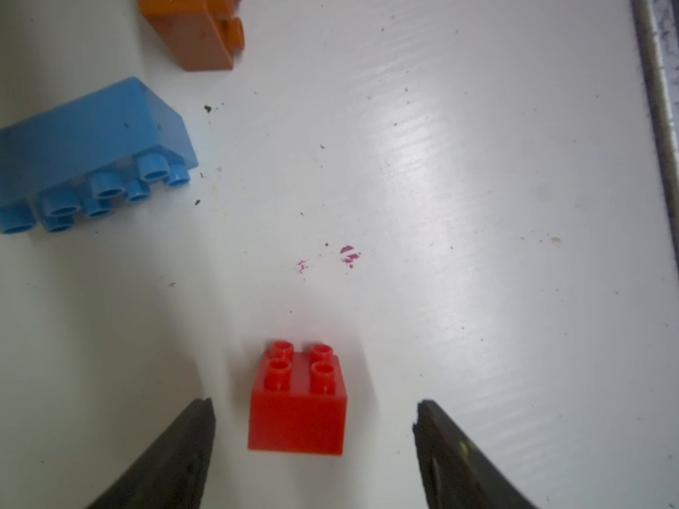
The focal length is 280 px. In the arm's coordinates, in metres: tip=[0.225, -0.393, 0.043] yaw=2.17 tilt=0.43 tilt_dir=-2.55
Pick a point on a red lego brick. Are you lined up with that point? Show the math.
Red lego brick: at (296, 405)
Spot straight below the gripper: (314, 414)
Offset right in the image ~ -0.005 m
Offset up in the image ~ 0.005 m
Image right, in the arm's axes = (cos(yaw), sin(yaw)) = (cos(2.17), sin(2.17)) = (-0.564, 0.826)
Image up, in the arm's axes = (-sin(yaw), cos(yaw)) = (-0.826, -0.564)
Move = offset right * image right + offset up * image up = -0.005 * (-0.564, 0.826) + 0.005 * (-0.826, -0.564) = (-0.001, -0.007) m
New position = tip + move = (0.225, -0.393) + (-0.001, -0.007) = (0.224, -0.400) m
Distance to move = sqrt((-0.001)**2 + (-0.007)**2) = 0.007 m
Lined up (within 0.02 m)? 0.007 < 0.02, so yes
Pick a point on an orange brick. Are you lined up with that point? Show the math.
Orange brick: at (203, 34)
Spot straight below the gripper: (314, 414)
Offset right in the image ~ -0.034 m
Offset up in the image ~ 0.117 m
Image right, in the arm's axes = (cos(yaw), sin(yaw)) = (cos(2.17), sin(2.17)) = (-0.564, 0.826)
Image up, in the arm's axes = (-sin(yaw), cos(yaw)) = (-0.826, -0.564)
Move = offset right * image right + offset up * image up = -0.034 * (-0.564, 0.826) + 0.117 * (-0.826, -0.564) = (-0.077, -0.094) m
New position = tip + move = (0.225, -0.393) + (-0.077, -0.094) = (0.148, -0.487) m
Distance to move = sqrt((-0.077)**2 + (-0.094)**2) = 0.122 m
Lined up (within 0.02 m)? 0.122 >= 0.02, so no
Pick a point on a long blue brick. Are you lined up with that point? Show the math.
Long blue brick: at (63, 163)
Spot straight below the gripper: (314, 414)
Offset right in the image ~ -0.073 m
Offset up in the image ~ 0.077 m
Image right, in the arm's axes = (cos(yaw), sin(yaw)) = (cos(2.17), sin(2.17)) = (-0.564, 0.826)
Image up, in the arm's axes = (-sin(yaw), cos(yaw)) = (-0.826, -0.564)
Move = offset right * image right + offset up * image up = -0.073 * (-0.564, 0.826) + 0.077 * (-0.826, -0.564) = (-0.022, -0.104) m
New position = tip + move = (0.225, -0.393) + (-0.022, -0.104) = (0.203, -0.497) m
Distance to move = sqrt((-0.022)**2 + (-0.104)**2) = 0.106 m
Lined up (within 0.02 m)? 0.106 >= 0.02, so no
